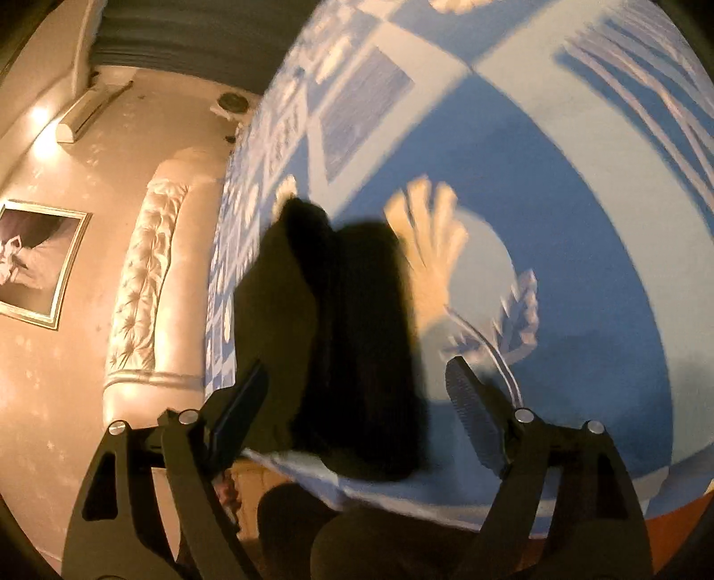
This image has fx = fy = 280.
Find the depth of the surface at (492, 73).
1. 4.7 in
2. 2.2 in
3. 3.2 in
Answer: 1.
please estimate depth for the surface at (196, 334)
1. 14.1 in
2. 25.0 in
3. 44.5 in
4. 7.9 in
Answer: 3.
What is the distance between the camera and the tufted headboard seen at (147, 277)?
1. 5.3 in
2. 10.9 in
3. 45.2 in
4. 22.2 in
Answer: 3.
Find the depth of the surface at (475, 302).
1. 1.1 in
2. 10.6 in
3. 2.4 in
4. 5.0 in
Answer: 4.
